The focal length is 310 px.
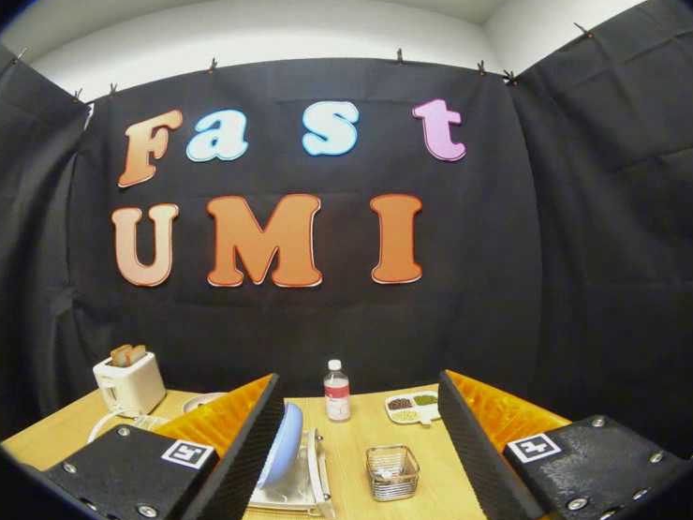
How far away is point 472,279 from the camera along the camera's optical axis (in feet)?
3.02

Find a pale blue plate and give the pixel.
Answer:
(285, 446)

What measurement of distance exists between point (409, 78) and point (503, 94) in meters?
0.41

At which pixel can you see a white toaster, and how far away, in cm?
[129, 382], 53.5 cm

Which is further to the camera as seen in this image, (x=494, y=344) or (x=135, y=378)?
(x=494, y=344)

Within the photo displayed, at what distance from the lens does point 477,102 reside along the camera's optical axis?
984 millimetres

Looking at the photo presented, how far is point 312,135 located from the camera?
0.92 meters

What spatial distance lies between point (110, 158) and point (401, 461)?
54.01 inches

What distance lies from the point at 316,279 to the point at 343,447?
53.0 cm

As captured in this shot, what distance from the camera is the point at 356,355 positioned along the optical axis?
2.887 feet

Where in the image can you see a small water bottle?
[336, 393]

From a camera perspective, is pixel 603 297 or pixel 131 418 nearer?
pixel 131 418

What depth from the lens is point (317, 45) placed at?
1.00 m

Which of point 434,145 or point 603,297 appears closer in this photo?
point 603,297

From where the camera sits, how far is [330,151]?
92.3cm

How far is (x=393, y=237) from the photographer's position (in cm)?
91.2

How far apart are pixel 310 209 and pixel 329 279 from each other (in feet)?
0.80

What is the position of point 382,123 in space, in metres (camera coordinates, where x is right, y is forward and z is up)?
(0.120, 0.943, 0.533)

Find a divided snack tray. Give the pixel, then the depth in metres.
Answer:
[414,408], 0.666 metres

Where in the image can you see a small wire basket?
(391,472)

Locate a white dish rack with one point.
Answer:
(298, 488)

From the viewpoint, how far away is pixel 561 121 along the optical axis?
0.79m

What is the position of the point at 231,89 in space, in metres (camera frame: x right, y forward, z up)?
(-0.432, 0.911, 0.719)
